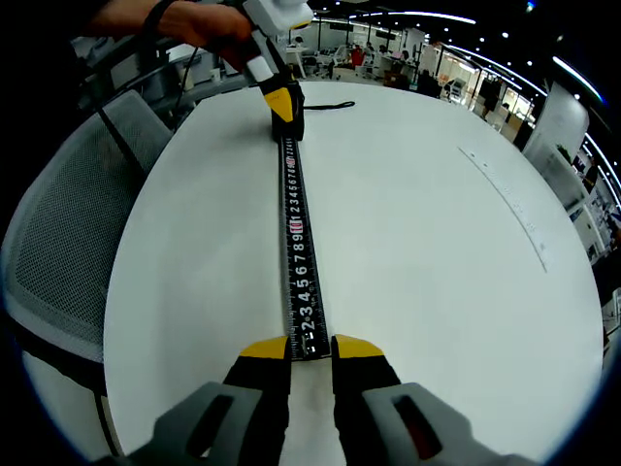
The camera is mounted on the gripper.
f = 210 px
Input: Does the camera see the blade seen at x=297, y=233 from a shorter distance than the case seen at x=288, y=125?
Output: Yes
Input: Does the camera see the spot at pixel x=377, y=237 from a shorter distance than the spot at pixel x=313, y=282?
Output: No
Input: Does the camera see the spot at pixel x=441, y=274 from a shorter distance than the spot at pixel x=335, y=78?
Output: Yes
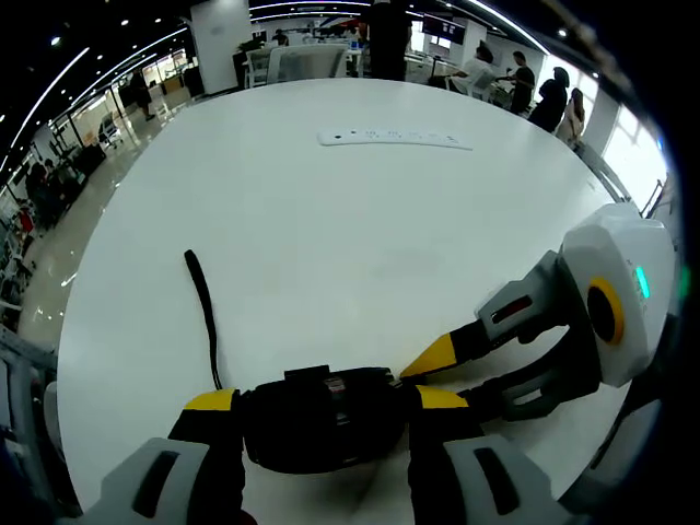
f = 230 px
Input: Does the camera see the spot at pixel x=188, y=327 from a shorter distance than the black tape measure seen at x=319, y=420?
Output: No
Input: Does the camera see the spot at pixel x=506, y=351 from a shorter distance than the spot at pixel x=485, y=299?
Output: Yes
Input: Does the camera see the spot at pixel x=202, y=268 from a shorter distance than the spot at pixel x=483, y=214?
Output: Yes
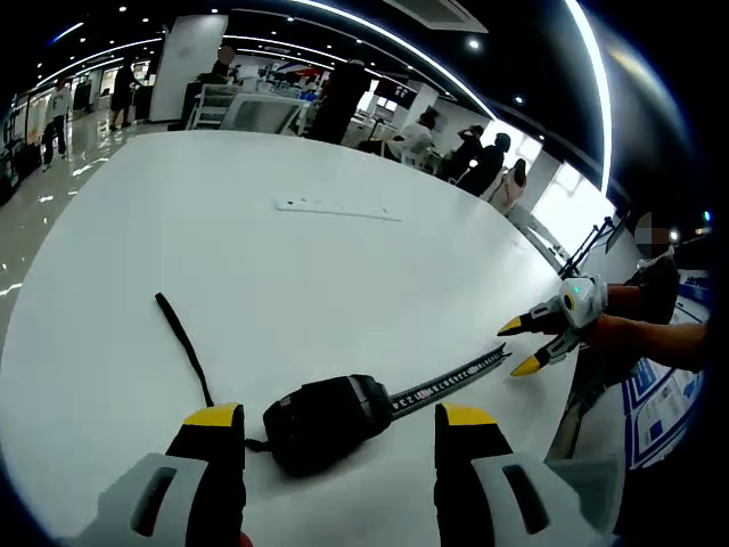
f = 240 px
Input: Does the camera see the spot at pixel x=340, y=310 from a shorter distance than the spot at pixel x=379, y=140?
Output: Yes
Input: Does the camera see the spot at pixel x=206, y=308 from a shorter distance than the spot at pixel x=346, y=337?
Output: Yes
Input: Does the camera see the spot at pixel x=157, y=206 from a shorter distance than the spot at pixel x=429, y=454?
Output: No
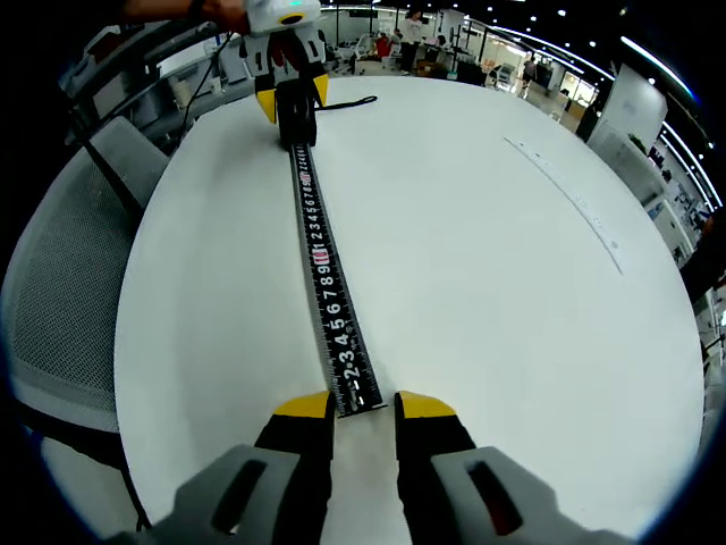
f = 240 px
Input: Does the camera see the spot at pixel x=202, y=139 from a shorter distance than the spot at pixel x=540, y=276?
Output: No
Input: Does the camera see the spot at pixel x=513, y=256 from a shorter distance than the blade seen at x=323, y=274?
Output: No
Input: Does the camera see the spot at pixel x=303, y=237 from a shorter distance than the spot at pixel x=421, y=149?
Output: Yes
